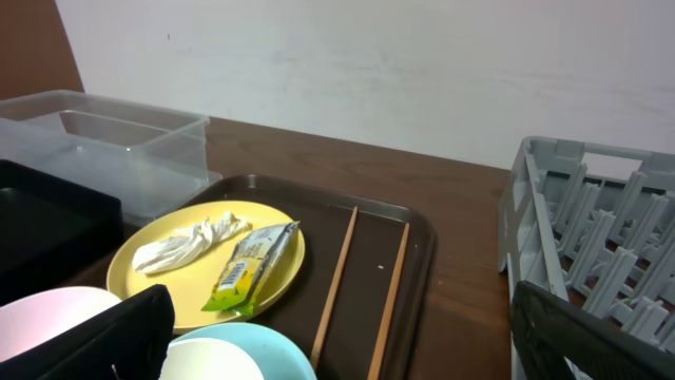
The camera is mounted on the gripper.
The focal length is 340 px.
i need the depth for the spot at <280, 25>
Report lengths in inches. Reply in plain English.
From the lens, the spot at <280, 25> is about 24.1 inches away.
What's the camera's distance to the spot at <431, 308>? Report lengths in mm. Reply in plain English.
The depth of the spot at <431, 308> is 312 millimeters.
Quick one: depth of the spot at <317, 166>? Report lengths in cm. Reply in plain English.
Relative to the camera, the spot at <317, 166> sits at a depth of 56.2 centimeters.
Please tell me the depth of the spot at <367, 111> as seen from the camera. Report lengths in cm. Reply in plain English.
The spot at <367, 111> sits 61.8 centimeters from the camera.
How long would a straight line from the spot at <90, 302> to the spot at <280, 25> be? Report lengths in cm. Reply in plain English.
Between the spot at <90, 302> and the spot at <280, 25>, the distance is 52.7 centimeters.
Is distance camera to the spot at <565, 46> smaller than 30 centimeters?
no
